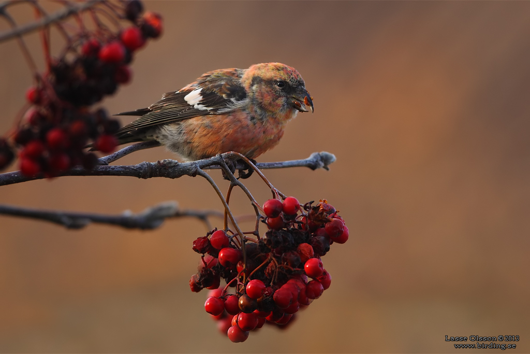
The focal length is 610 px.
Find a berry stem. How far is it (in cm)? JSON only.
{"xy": [225, 205], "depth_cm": 35.4}
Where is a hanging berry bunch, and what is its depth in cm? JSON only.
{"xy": [267, 267], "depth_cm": 33.8}
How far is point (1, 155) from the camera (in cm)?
27.6
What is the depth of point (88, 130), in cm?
27.4
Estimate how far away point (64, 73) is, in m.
0.272
